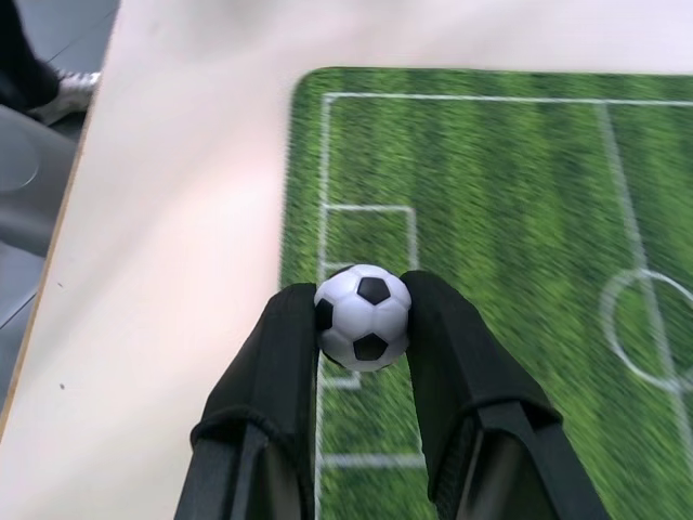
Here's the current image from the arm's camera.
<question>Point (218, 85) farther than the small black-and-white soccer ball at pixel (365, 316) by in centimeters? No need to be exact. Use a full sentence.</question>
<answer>Relative to the small black-and-white soccer ball at pixel (365, 316), point (218, 85) is further back by 9 cm.</answer>
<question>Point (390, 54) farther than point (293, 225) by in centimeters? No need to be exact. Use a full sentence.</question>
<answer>Relative to point (293, 225), point (390, 54) is further back by 3 cm.</answer>
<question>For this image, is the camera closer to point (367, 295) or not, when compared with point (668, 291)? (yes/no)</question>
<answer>Yes.</answer>
